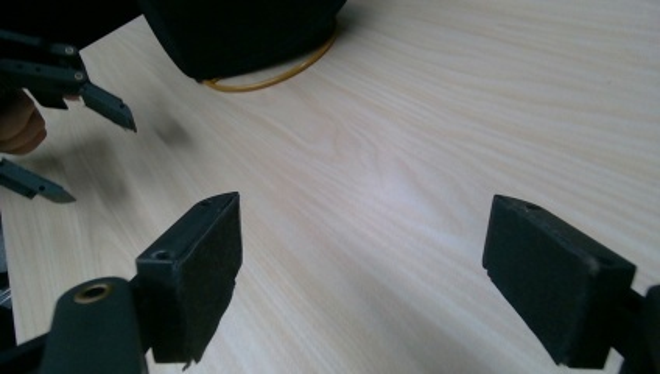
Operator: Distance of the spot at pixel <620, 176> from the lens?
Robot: 183 mm
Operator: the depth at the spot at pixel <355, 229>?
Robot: 205 mm
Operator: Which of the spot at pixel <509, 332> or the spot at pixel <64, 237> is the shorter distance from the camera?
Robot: The spot at pixel <509, 332>
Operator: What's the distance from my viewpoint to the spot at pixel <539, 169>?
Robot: 197 mm
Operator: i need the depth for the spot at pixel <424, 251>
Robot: 186 mm
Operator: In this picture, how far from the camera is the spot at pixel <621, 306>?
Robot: 64 mm
